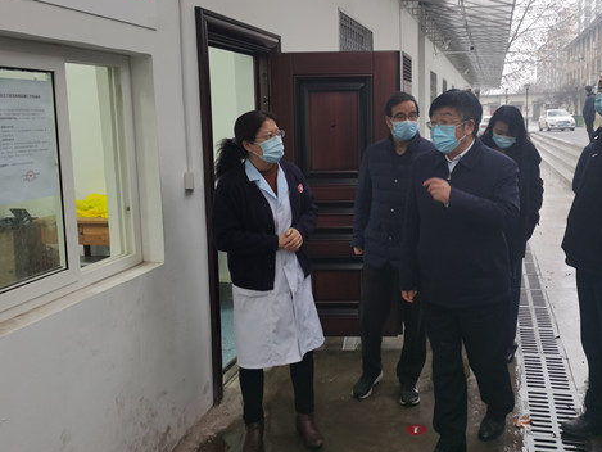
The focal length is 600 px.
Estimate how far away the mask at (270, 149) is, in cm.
268.4
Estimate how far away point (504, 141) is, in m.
3.663
